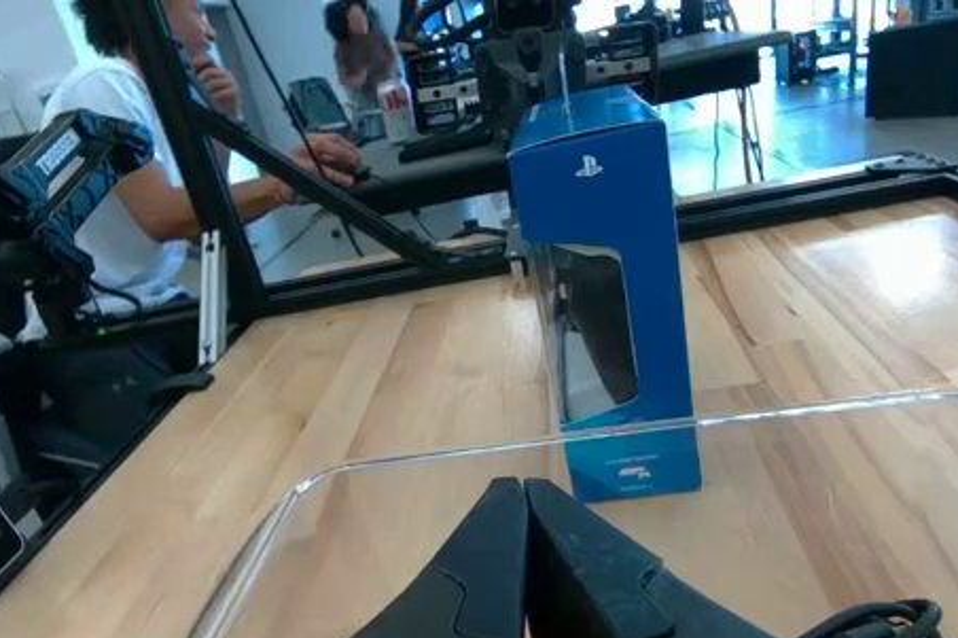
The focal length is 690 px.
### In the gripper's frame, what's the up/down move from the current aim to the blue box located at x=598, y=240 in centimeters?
up 1.0 centimeters

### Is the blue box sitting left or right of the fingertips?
right

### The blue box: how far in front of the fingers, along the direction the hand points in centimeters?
about 20.6 centimeters

